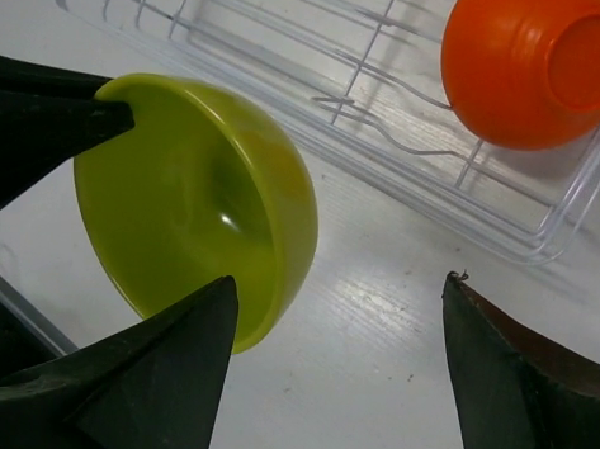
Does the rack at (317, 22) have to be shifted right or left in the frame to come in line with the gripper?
Right.

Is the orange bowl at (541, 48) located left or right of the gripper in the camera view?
Right.

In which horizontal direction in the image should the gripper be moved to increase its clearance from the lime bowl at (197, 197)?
Right.

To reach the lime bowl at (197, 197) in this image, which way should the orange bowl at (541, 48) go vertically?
Down.

